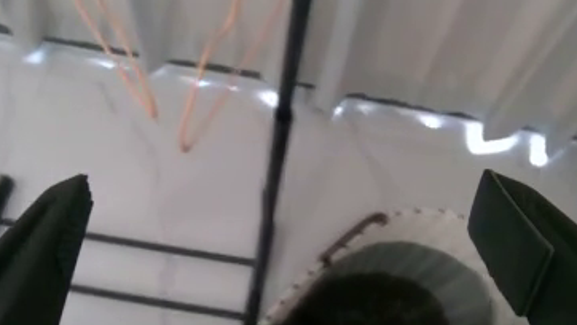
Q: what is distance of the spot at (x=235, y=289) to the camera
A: The depth of the spot at (x=235, y=289) is 127 cm.
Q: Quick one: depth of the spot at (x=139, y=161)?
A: The depth at the spot at (x=139, y=161) is 143 cm.
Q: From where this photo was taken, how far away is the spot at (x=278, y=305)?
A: The spot at (x=278, y=305) has a depth from the camera of 81 cm.
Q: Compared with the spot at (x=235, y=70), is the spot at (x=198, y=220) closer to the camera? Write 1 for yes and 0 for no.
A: 1
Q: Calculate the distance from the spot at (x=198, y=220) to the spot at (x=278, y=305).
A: distance from the spot at (x=198, y=220) to the spot at (x=278, y=305) is roughly 59 cm
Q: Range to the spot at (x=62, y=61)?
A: Measured from the camera, the spot at (x=62, y=61) is 157 cm away.
